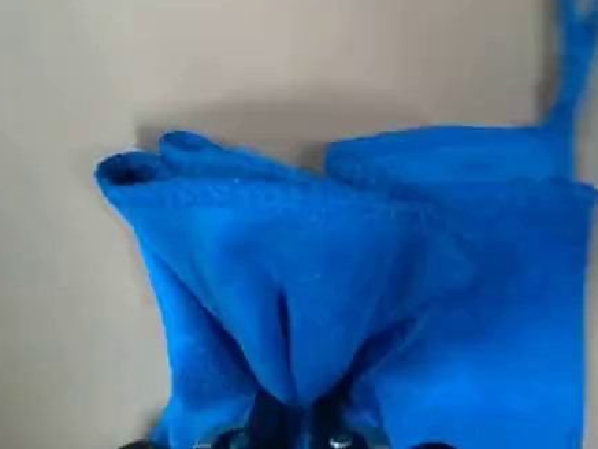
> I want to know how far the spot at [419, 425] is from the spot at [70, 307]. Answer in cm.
11.6
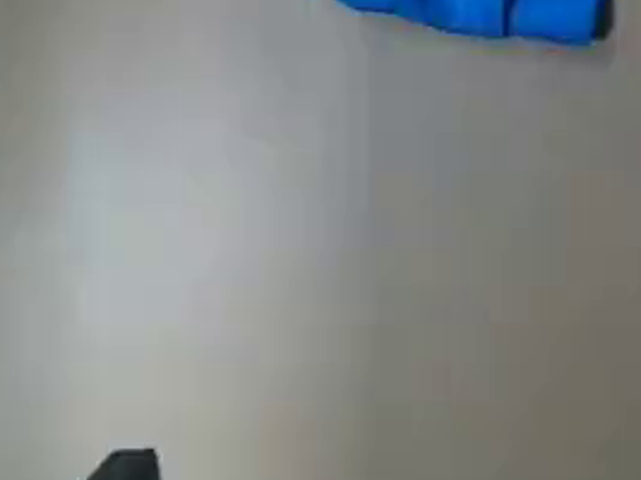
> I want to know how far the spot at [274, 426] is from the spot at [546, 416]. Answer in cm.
18.1
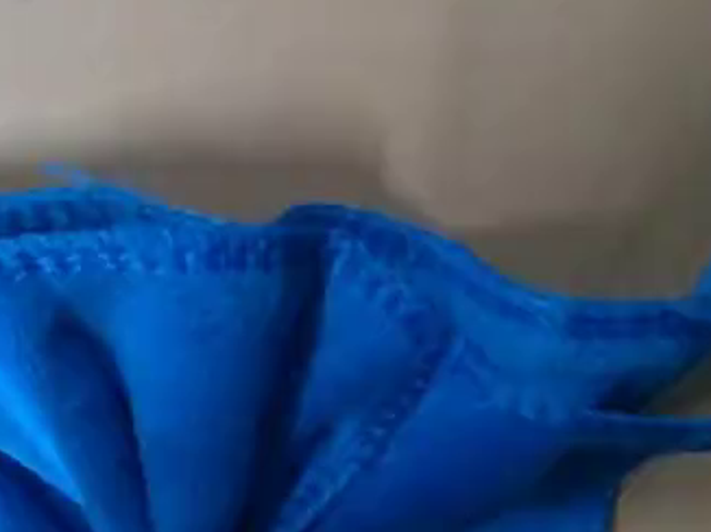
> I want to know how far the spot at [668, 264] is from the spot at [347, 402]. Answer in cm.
5.8
